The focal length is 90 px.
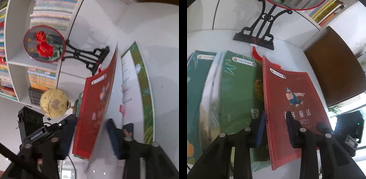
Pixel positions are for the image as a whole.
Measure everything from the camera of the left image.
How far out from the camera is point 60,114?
531 mm

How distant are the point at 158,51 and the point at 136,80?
0.067 metres

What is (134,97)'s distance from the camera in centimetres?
14.1

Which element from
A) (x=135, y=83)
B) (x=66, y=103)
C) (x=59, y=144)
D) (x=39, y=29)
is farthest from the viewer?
(x=66, y=103)

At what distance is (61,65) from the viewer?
49.0cm

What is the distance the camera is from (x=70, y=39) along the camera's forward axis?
38.2 cm

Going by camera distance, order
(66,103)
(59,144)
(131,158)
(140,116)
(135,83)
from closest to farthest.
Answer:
(131,158) → (59,144) → (140,116) → (135,83) → (66,103)

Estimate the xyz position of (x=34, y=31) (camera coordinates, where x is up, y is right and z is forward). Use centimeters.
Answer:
(22.8, -20.9, 25.6)

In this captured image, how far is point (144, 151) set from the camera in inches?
2.27

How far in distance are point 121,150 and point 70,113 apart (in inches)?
33.73

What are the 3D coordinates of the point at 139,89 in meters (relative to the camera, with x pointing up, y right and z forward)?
(0.001, 0.080, 0.133)

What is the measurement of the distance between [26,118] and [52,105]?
11.85 inches

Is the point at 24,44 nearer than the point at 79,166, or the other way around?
the point at 79,166

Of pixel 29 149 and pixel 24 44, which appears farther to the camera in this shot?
pixel 24 44

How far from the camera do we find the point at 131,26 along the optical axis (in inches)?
8.06

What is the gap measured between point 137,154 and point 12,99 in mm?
1089

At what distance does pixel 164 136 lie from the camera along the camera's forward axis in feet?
0.232

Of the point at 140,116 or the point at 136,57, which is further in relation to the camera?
the point at 136,57

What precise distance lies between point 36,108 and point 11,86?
1.353 metres

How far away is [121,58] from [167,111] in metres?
0.174

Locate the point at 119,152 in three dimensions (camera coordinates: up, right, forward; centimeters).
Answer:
(-5.5, 2.6, 6.4)

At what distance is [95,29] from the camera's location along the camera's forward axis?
34.5cm

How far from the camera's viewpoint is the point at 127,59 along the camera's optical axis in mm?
187
